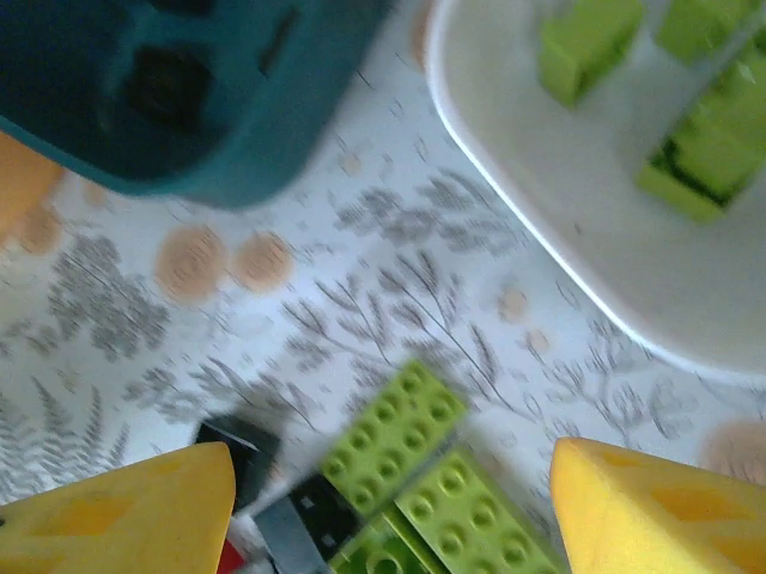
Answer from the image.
### Tell me how wide the lime brick at pixel [415, 411] is. [inches]
1.2 in.

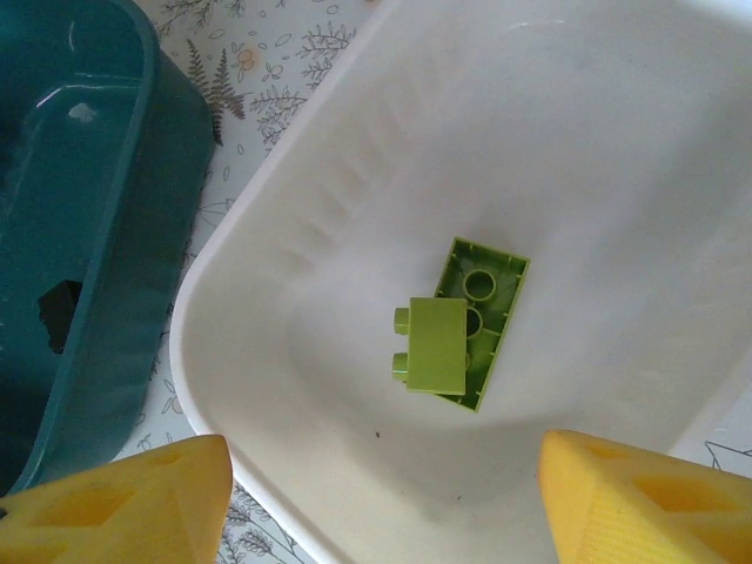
### Tell me how wide the small green lego at pixel [431, 367] is. [inches]
0.8 in.

